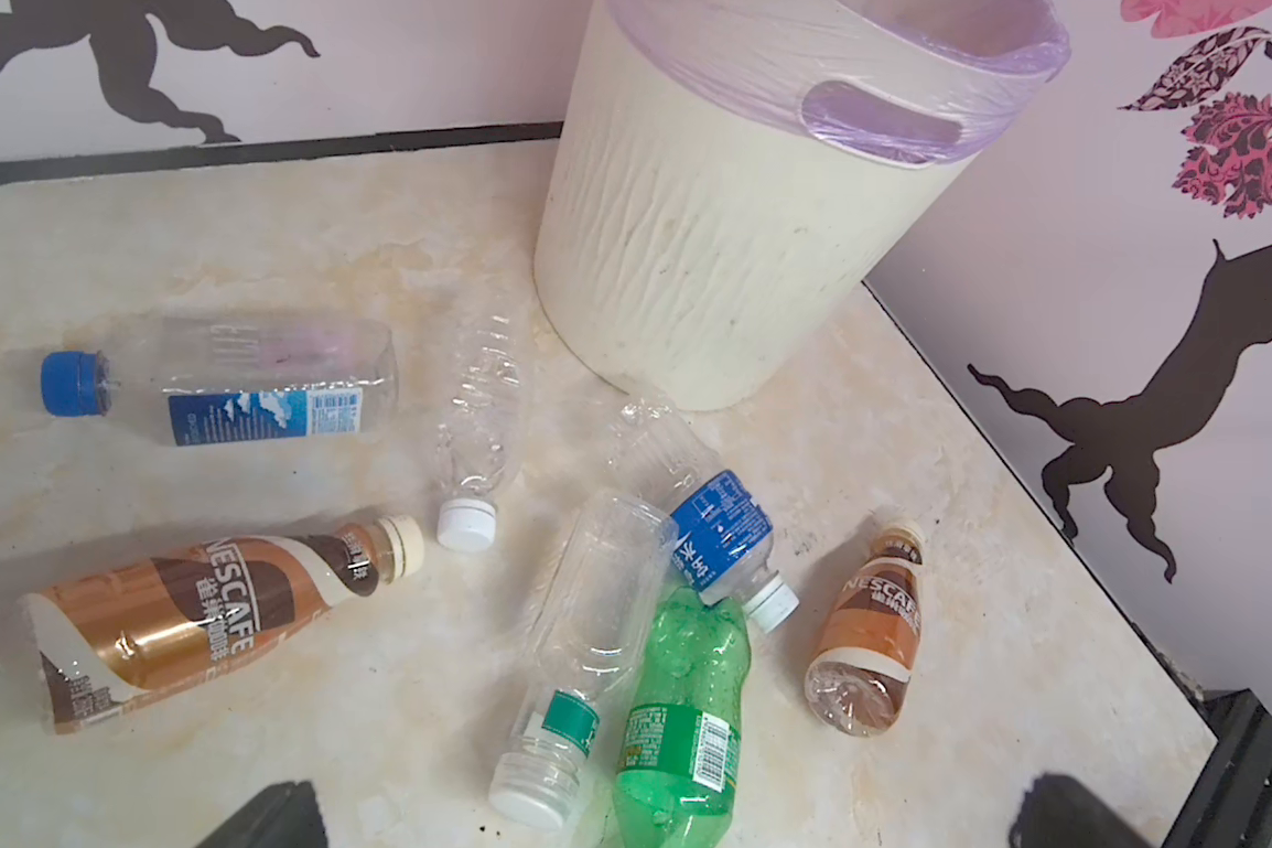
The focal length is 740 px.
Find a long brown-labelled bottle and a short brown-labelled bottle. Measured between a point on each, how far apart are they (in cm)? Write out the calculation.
Long brown-labelled bottle: pixel (211, 624), depth: about 31.6 cm
Short brown-labelled bottle: pixel (868, 633), depth: about 45.1 cm
Difference in the image plane: about 32.2 cm
Depth difference = 45.1 - 31.6 = 13.5 cm
Distance = sqrt(difference in the image plane^2 + depth difference^2) = sqrt(32.2^2 + 13.5^2) = 34.9 cm
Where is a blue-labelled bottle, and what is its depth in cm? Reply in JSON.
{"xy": [724, 543], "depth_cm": 45.0}
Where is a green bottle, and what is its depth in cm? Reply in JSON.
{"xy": [681, 725], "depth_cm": 37.4}
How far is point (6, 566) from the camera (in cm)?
34.2
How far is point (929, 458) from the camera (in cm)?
65.6
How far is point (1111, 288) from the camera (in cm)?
65.6
